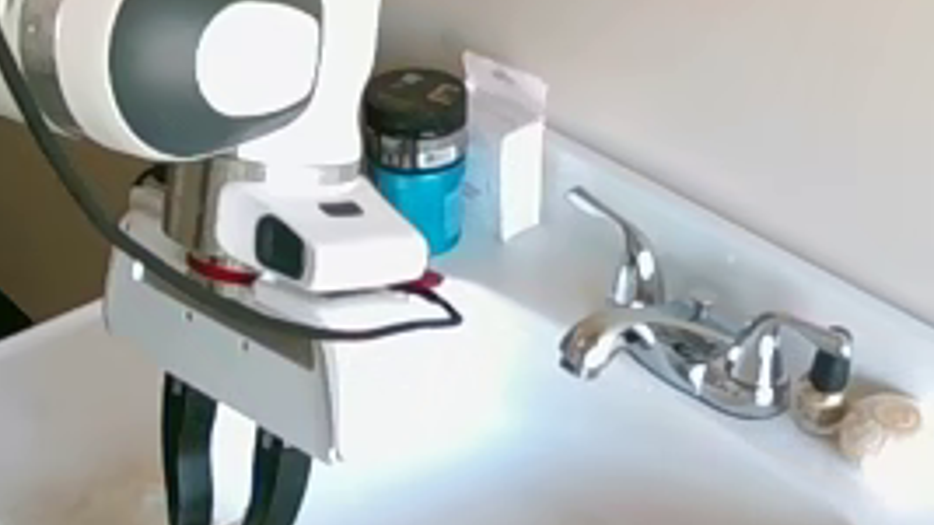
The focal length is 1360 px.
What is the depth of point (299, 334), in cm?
60.6
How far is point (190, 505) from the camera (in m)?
0.702
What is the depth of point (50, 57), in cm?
50.6
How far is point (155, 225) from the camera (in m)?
0.673
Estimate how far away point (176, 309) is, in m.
0.667
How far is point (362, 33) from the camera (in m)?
0.601
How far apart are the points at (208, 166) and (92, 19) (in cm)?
11.4
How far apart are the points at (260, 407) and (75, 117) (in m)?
0.169
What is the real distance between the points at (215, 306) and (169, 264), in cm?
4.2
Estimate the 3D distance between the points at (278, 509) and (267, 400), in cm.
5.9
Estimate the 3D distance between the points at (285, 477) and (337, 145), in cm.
15.9
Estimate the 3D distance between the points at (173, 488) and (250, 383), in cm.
10.3
